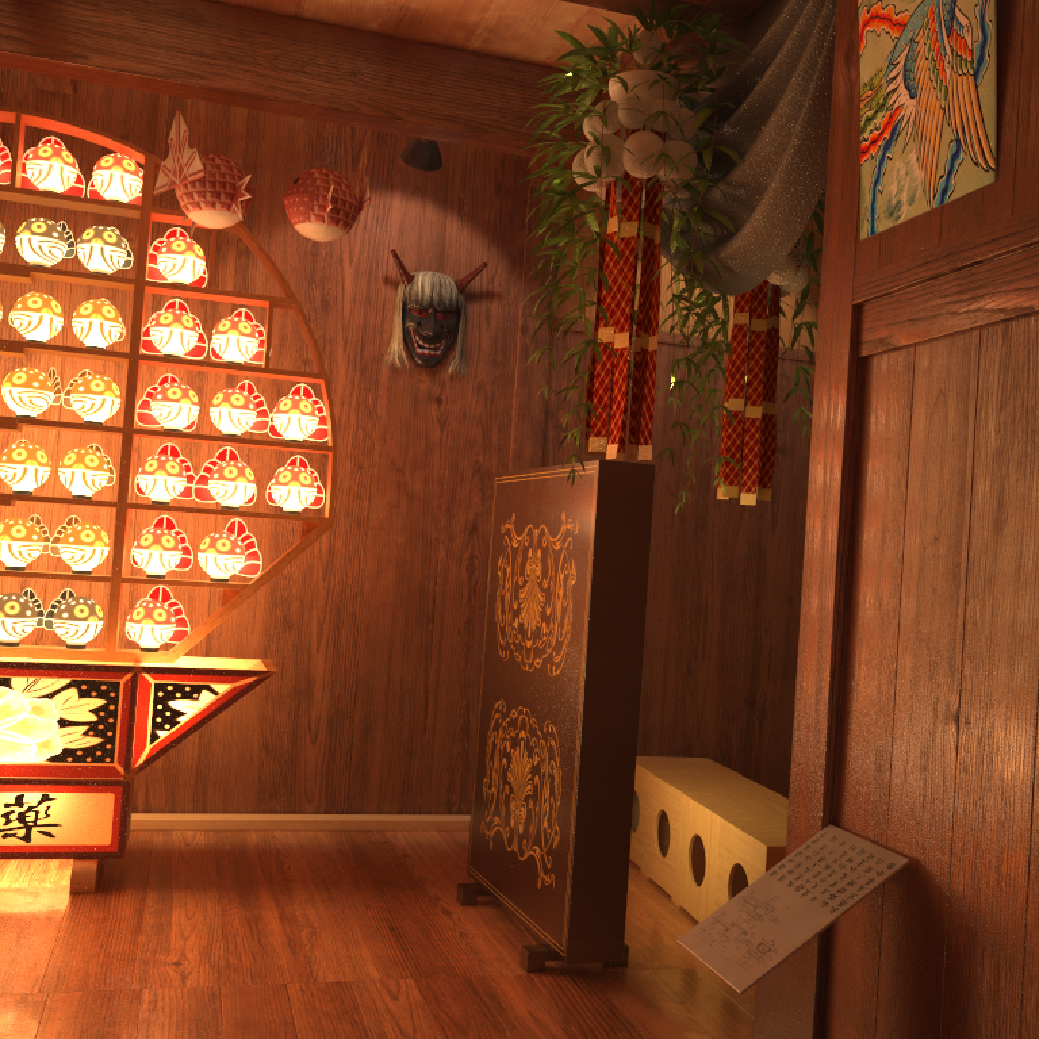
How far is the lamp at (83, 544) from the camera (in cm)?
353.0
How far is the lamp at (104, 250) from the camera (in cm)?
355.1
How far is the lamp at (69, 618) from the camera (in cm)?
352.5
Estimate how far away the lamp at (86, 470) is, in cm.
352.9
